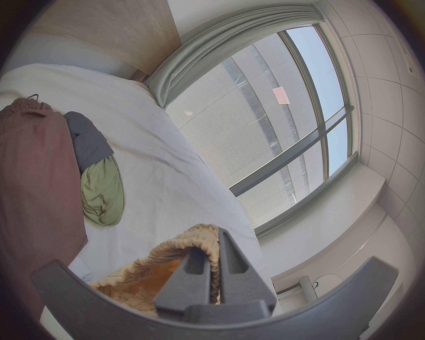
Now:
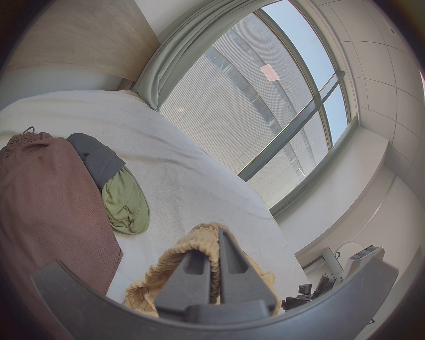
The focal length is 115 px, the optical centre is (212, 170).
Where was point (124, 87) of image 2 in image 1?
[137, 78]
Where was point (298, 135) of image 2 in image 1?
[297, 160]
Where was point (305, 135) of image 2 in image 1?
[304, 162]
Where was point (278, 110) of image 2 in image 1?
[282, 133]
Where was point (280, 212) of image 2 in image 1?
[264, 234]
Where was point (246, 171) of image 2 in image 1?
[238, 187]
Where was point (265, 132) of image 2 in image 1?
[266, 152]
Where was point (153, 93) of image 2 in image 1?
[162, 91]
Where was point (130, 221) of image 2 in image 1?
[102, 211]
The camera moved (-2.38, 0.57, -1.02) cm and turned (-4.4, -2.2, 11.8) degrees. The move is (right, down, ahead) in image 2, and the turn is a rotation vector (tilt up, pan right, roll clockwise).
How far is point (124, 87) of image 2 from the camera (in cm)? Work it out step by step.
In image 1: (137, 78)
Lens distortion: too large to triangulate
Depth by eye ≈ 66.7 cm
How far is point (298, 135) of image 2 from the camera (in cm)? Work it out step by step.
In image 1: (297, 160)
Lens distortion: too large to triangulate
Depth by eye ≈ 134.3 cm
